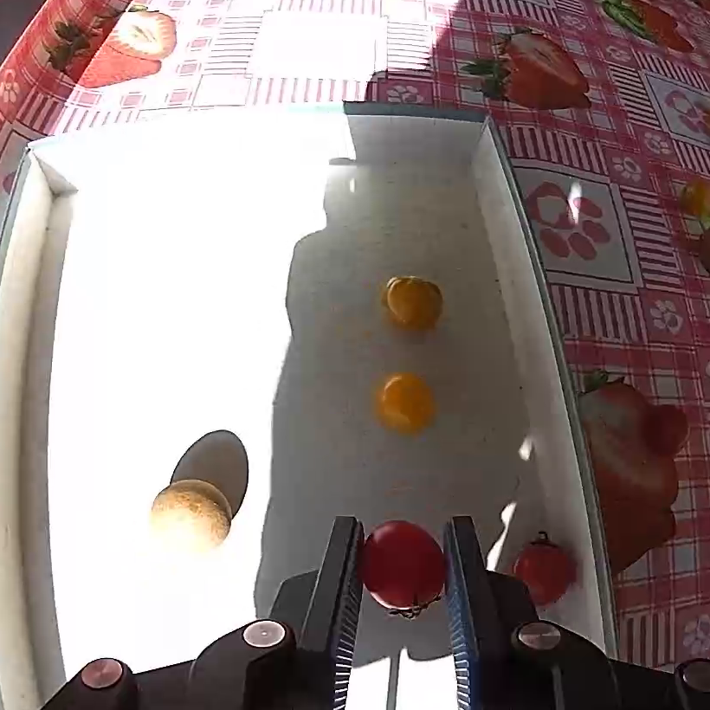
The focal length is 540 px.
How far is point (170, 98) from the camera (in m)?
0.23
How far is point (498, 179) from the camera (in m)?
0.21
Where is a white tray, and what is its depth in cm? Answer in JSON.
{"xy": [193, 271], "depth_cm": 20.1}
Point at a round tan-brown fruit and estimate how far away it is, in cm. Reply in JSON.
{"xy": [189, 517], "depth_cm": 15.6}
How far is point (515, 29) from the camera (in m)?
0.29
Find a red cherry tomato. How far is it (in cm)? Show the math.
Position in the image: (400, 560)
Opposite edges: (372, 531), (432, 602)
Span in the image = sqrt((432 - 372)^2 + (602 - 531)^2) = 93 px
Real span: about 2.1 cm
Distance from the camera = focal length * real span / span in the image = 540 * 2.1 / 93 = 12.2 cm
